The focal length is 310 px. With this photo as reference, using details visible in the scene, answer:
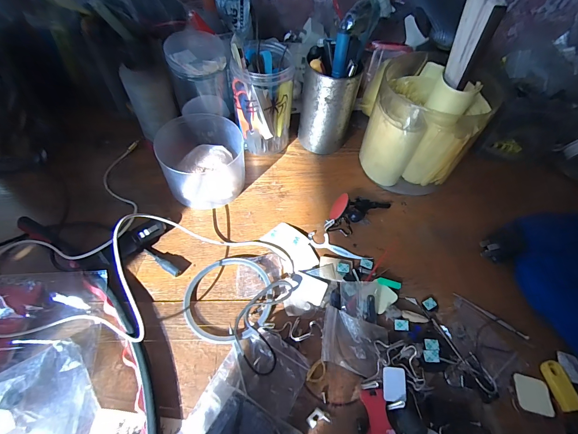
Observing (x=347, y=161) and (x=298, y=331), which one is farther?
(x=347, y=161)

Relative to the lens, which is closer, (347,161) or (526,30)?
(347,161)

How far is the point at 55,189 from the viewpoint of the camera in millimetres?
347

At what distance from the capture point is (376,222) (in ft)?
1.220

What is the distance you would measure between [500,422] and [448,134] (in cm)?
27.9

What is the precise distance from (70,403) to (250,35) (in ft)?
1.445

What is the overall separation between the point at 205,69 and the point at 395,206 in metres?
0.269

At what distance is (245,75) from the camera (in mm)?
345

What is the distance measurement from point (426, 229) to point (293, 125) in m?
0.228

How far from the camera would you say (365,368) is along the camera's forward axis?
0.270 meters

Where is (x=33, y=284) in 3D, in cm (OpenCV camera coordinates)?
(-22.8, 6.1, 28.3)

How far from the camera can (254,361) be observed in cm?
27.2

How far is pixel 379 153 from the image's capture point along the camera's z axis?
0.379 meters

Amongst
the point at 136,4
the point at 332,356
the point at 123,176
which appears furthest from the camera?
the point at 123,176

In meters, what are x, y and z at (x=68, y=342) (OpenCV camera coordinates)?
(-0.185, 0.106, 0.264)

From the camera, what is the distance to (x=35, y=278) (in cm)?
28.8

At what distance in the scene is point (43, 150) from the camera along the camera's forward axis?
0.400m

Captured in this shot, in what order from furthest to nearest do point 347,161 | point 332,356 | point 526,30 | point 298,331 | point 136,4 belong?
point 526,30
point 347,161
point 136,4
point 298,331
point 332,356

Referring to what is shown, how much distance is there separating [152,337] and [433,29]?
418 millimetres

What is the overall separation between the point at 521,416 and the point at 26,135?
58.4 centimetres

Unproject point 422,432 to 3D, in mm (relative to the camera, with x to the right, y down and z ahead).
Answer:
(104, 167, 236)

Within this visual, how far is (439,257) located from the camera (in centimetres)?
34.6

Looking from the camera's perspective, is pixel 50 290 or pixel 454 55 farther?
pixel 454 55
